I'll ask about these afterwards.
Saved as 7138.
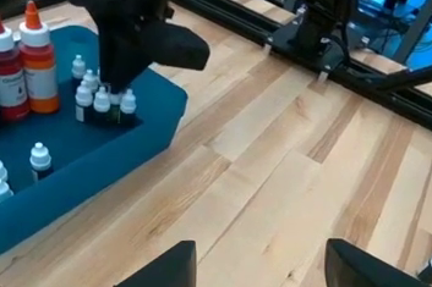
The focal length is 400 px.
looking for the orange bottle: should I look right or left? Left.
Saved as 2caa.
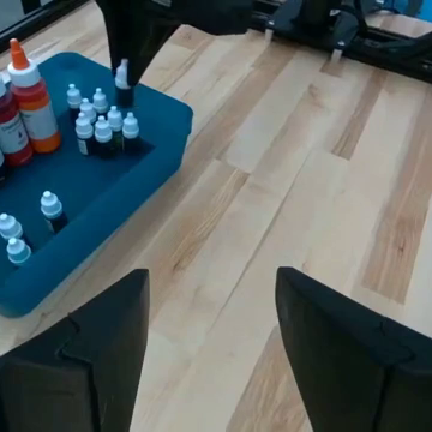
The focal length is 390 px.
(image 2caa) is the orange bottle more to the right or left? Left.
